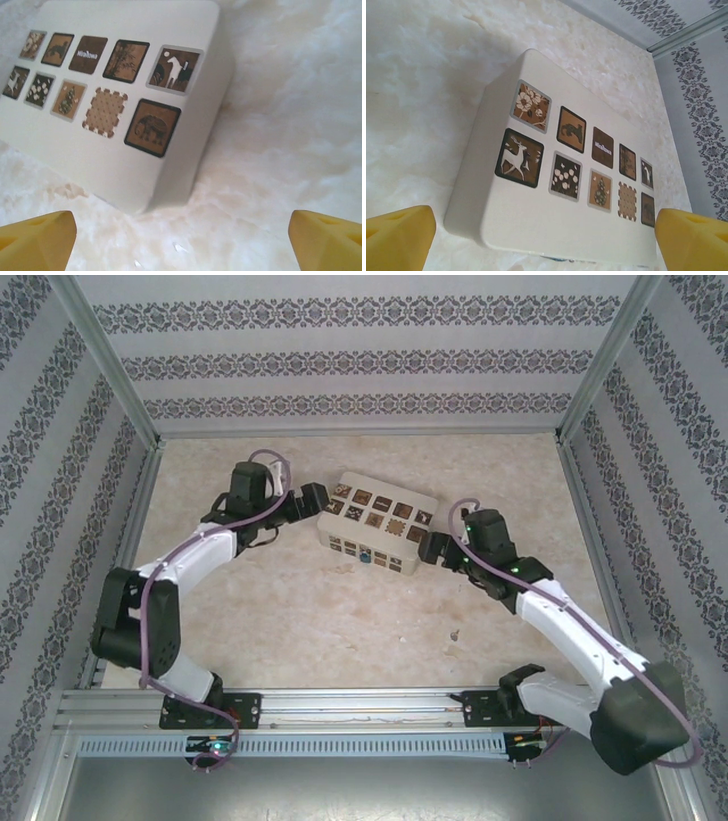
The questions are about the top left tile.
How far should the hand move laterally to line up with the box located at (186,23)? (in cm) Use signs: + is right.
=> 0.5
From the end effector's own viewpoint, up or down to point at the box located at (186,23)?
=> up
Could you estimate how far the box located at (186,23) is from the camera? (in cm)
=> 17.8
